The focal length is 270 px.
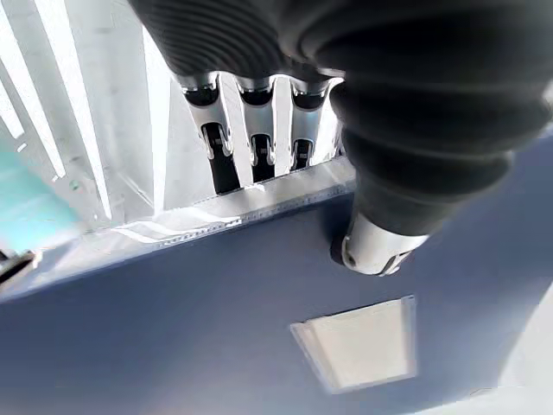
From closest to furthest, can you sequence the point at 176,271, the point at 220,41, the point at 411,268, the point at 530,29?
the point at 530,29 < the point at 220,41 < the point at 176,271 < the point at 411,268

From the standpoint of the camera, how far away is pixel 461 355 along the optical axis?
7.96 inches

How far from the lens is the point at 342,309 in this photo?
0.470 feet

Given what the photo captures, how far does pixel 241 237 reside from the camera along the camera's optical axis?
10.3 cm

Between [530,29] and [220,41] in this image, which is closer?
[530,29]

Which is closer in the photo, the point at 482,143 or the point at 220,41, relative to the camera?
the point at 482,143

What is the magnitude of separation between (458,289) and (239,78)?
151mm

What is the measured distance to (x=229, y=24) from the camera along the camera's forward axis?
0.237ft

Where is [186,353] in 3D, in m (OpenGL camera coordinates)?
(-0.049, -0.066, -0.138)

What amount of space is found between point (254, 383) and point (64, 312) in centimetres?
11.0

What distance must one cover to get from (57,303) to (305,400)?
6.72 inches

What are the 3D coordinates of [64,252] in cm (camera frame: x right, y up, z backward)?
(-9.4, -1.3, -11.6)

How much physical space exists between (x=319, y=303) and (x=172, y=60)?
4.70 inches

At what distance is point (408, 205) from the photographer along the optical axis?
0.068 m

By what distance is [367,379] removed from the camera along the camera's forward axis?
0.658ft

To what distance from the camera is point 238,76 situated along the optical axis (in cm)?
9.7

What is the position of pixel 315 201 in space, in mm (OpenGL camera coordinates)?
(12, 8, -98)

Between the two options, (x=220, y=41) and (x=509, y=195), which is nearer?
(x=220, y=41)

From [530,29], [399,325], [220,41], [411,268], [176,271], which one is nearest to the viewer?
[530,29]

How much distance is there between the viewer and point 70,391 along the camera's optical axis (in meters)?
0.142

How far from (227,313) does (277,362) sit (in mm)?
58

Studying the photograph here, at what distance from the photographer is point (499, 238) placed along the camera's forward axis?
0.420 feet
